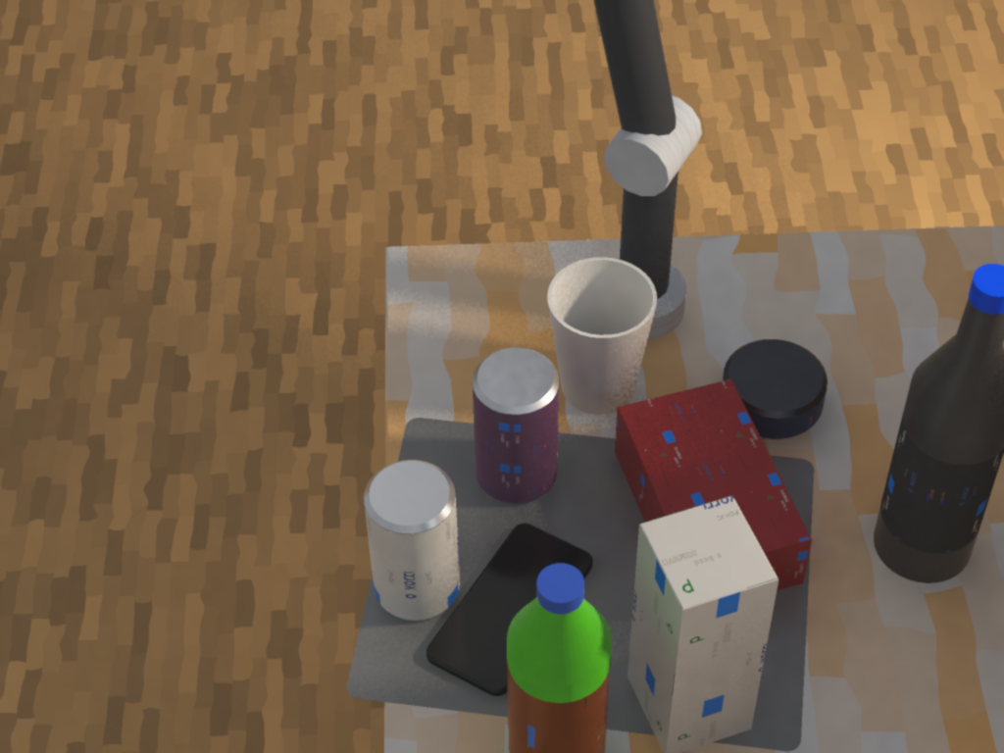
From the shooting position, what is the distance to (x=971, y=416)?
50.84 inches

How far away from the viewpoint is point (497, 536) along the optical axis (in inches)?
57.94

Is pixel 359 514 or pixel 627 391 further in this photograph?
pixel 359 514

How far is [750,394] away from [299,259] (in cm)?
122.6

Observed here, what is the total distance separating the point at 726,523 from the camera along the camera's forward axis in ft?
4.065

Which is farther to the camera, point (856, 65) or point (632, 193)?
point (856, 65)

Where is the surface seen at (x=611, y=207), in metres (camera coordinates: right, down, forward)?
(0.157, -0.243, 2.688)

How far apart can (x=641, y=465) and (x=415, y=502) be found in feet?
0.655

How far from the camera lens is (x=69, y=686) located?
218.9 cm

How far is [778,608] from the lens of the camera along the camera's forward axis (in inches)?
56.15

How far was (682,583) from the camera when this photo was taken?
1208 mm

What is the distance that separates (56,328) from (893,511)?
1.466 m

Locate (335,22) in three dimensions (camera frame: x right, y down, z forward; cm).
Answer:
(-26.3, -56.0, 296.0)

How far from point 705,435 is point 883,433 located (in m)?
0.172

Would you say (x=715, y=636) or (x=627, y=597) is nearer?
(x=715, y=636)

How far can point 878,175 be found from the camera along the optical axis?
2.725 metres

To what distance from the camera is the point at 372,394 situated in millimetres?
2469
